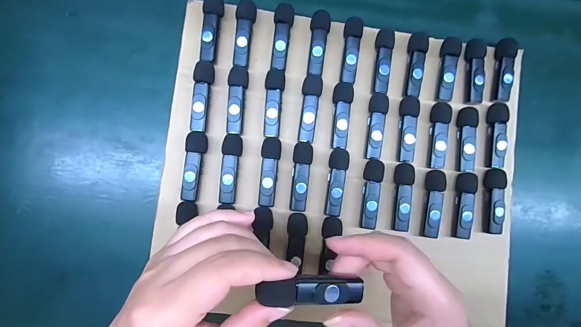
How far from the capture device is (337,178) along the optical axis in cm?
29.1

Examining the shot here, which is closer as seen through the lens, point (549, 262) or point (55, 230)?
point (55, 230)

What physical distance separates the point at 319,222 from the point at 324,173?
0.158 ft

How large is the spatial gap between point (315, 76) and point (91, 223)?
0.253 meters

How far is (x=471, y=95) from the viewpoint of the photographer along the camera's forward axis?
307mm

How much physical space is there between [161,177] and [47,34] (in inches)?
6.87

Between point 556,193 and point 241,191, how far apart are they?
33.2 centimetres

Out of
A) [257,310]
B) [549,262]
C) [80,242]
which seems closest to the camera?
[257,310]

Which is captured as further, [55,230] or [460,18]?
[460,18]

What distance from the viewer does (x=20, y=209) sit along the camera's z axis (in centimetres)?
28.4

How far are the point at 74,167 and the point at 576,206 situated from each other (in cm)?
51.0

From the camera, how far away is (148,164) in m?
0.295

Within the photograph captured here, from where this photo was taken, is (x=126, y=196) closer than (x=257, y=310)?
No

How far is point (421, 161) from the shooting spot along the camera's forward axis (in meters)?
0.311

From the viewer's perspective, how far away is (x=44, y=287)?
0.910 ft

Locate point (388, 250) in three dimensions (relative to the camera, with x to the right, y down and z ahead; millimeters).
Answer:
(58, 52, 179)

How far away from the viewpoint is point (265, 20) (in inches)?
11.95

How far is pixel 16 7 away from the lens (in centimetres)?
29.1

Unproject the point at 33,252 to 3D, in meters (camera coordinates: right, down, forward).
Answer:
(-0.236, 0.082, 0.281)

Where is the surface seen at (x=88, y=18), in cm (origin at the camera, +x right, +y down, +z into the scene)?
(-19.7, -14.1, 30.2)

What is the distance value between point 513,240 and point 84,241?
42.0cm

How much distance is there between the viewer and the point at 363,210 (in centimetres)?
29.1

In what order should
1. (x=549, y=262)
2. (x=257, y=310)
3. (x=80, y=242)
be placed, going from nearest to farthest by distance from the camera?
(x=257, y=310) < (x=80, y=242) < (x=549, y=262)
